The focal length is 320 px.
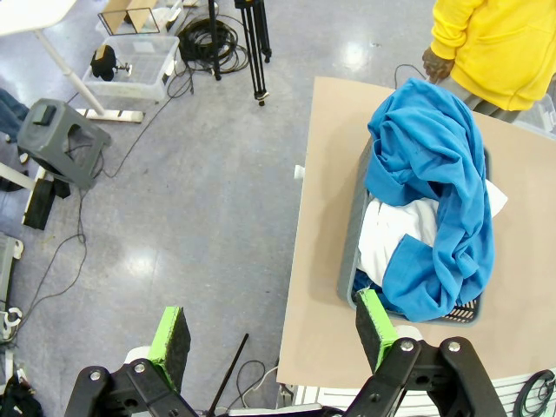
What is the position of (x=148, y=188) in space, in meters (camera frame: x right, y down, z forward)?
(-0.632, -0.107, 1.465)

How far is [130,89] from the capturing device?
4.898 ft

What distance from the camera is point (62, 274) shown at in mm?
1354

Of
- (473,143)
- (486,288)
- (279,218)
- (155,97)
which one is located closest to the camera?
(473,143)

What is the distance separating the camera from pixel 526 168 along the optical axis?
1.901 ft

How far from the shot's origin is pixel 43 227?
1.384 meters

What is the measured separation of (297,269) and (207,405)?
1118 millimetres

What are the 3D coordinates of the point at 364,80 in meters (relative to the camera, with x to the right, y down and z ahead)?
(0.492, -0.733, 1.622)

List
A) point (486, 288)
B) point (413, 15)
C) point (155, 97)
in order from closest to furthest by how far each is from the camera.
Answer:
point (486, 288)
point (155, 97)
point (413, 15)

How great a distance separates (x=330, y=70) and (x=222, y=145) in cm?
74.3

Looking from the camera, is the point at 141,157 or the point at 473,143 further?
the point at 141,157

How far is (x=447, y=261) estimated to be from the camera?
0.342 meters

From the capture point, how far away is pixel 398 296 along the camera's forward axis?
1.235 ft

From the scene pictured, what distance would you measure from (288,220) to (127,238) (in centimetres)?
78.6

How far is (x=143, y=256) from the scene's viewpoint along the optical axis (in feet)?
4.552

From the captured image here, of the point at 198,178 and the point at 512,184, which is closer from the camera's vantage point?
the point at 512,184

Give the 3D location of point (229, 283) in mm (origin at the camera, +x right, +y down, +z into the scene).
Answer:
(-210, 325, 1364)

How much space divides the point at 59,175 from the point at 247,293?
3.755 feet

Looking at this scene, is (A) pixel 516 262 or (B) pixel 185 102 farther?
(B) pixel 185 102

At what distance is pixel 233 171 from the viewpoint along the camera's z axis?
1485 millimetres

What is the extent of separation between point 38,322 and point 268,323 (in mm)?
1268

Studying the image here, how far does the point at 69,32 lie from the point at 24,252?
1.718 metres

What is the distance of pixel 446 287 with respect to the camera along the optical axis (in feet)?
1.094
